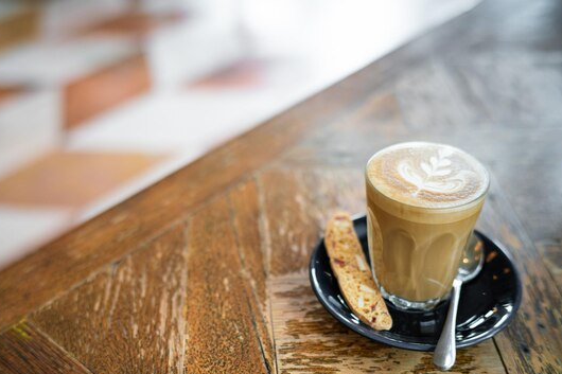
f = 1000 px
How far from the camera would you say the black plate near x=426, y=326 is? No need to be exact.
Estimated at 66 centimeters.
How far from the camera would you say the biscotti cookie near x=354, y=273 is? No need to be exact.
Estimated at 70 centimeters.
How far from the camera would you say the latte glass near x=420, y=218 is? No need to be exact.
Estimated at 66 centimeters.
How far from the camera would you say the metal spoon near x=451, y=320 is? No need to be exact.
Estimated at 64 centimeters.
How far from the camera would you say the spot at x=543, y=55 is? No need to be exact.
Estimated at 103 centimeters.
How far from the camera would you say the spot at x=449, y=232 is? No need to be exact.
Estimated at 66 centimeters.
